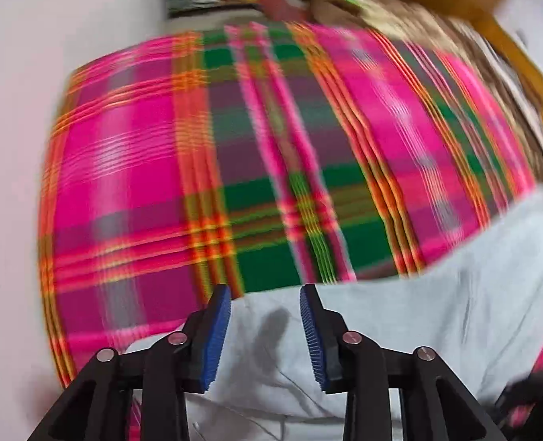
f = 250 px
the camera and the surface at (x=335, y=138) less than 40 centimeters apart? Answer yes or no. yes
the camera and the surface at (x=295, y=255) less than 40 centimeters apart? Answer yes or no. yes
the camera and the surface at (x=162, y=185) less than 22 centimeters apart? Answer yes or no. yes
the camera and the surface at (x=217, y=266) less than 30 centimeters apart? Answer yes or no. yes
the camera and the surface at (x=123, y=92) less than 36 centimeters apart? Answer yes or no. yes
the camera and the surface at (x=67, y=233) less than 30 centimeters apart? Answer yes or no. yes
